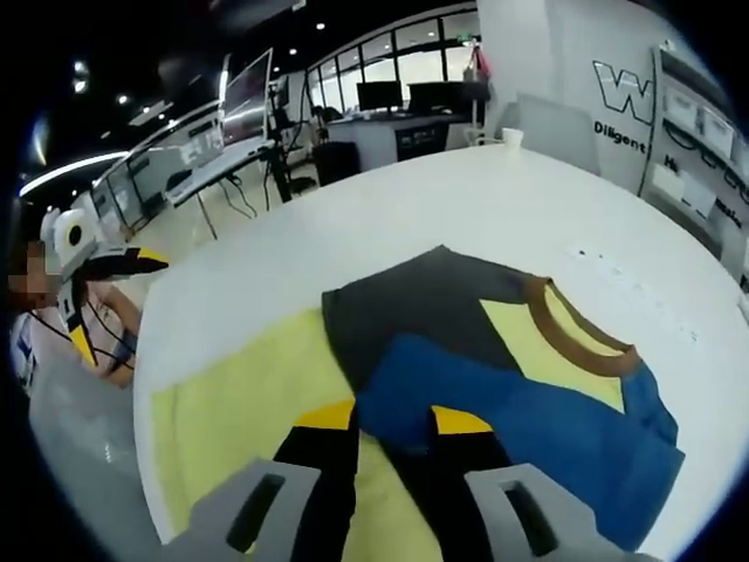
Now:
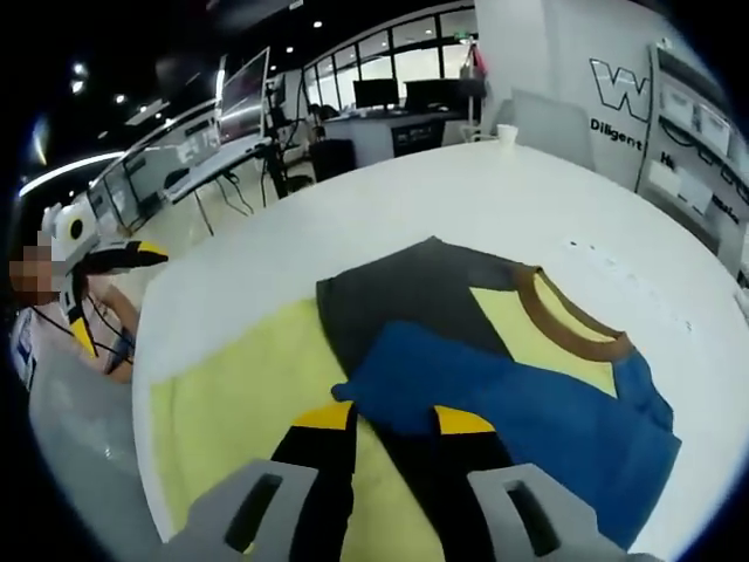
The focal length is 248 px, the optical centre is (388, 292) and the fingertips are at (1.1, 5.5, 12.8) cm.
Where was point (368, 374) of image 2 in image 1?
[374, 386]
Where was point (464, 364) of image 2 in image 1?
[474, 381]
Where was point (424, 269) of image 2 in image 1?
[432, 280]
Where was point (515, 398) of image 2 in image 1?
[524, 416]
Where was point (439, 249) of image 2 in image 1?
[448, 259]
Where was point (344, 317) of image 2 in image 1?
[351, 329]
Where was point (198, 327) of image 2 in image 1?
[200, 334]
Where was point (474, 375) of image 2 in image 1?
[484, 392]
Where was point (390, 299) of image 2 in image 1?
[398, 311]
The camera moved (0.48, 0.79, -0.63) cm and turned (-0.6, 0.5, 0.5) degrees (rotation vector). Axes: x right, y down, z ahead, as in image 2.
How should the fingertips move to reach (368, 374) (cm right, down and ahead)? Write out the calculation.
Match in image 1: (374, 386)
Lens distortion: too large to triangulate
Estimated depth: about 17.0 cm
Right of the camera: about -1.4 cm
Down from the camera: about 5.9 cm
Offset = (right, down, depth) - fingertips = (-1.4, 5.9, 17.0) - (1.1, 5.5, 12.8) = (-2.5, 0.4, 4.2) cm
Between the fingers? no
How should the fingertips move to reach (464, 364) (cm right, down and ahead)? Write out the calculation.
Match in image 1: (474, 381)
Lens distortion: too large to triangulate
Estimated depth: about 16.5 cm
Right of the camera: about 5.3 cm
Down from the camera: about 5.1 cm
Offset = (right, down, depth) - fingertips = (5.3, 5.1, 16.5) - (1.1, 5.5, 12.8) = (4.2, -0.4, 3.7) cm
Between the fingers? no
